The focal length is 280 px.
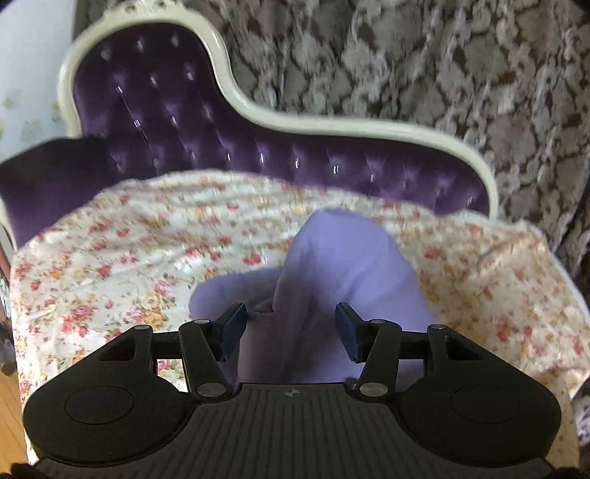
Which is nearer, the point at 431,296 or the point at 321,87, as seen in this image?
the point at 431,296

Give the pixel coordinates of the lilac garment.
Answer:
(343, 280)

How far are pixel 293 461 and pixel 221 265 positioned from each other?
1.110 feet

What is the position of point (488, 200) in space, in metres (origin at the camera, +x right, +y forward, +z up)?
(0.519, 0.591, 0.118)

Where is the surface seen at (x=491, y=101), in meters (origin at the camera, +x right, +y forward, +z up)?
(0.478, 0.464, 0.347)

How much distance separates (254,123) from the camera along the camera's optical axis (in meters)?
0.638

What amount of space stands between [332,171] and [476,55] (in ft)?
1.559

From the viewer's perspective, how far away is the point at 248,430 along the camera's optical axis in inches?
1.85

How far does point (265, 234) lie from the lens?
1.553ft

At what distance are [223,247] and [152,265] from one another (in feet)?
0.358

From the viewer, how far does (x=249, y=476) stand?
0.114 ft

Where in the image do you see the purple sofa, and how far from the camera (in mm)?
(166, 122), 596 mm

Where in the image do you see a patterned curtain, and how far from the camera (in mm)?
(424, 63), 477 mm

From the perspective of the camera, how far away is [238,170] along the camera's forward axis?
682 mm

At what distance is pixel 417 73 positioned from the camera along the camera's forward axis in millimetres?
505

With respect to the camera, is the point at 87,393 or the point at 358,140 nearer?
the point at 87,393

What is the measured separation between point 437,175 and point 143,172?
0.760m

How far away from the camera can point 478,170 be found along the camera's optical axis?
1.865 ft

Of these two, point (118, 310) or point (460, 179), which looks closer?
point (118, 310)

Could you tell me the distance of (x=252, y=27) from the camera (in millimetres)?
491

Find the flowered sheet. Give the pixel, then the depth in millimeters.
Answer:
[122, 269], 332 millimeters
